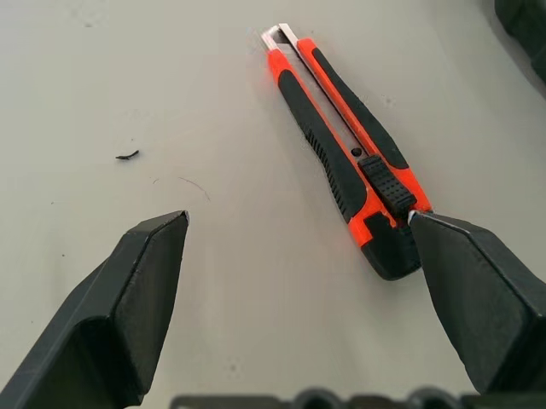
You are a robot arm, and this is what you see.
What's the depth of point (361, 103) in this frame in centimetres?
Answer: 17.1cm
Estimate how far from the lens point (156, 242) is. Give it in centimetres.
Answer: 7.7cm
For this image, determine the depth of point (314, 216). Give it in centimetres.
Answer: 16.0cm
